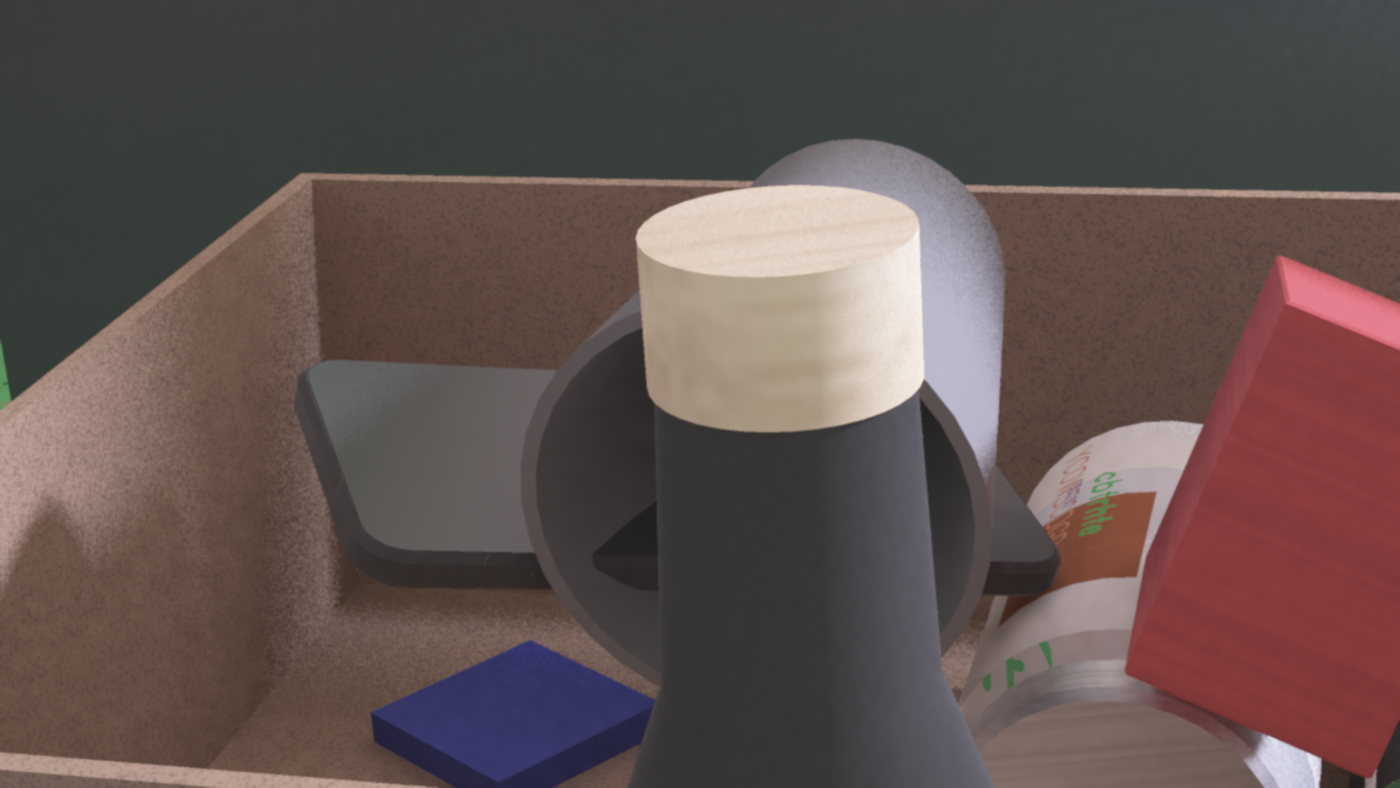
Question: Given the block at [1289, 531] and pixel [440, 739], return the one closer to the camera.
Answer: block at [1289, 531]

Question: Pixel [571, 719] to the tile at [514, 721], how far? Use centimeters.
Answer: 1.4

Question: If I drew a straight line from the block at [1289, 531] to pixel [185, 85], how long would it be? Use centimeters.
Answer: 71.9

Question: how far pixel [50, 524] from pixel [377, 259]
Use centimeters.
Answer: 15.5

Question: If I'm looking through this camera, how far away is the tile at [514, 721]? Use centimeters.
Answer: 64.0

